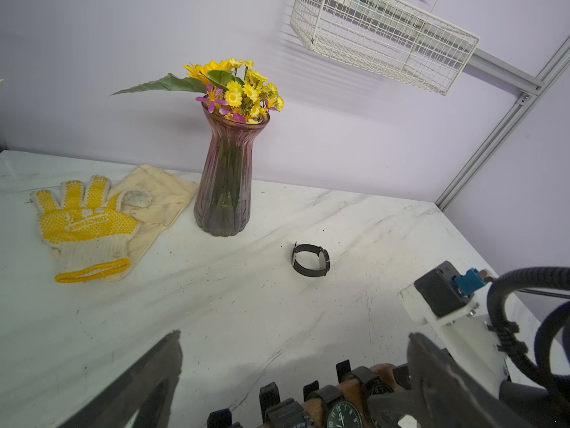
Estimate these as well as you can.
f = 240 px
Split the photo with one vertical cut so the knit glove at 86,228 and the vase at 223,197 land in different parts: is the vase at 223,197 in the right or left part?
right
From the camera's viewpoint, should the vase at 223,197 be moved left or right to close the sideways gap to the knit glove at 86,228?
left
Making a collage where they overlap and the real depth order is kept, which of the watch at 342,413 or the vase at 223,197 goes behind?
the vase
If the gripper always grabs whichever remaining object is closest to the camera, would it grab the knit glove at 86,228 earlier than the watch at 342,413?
no
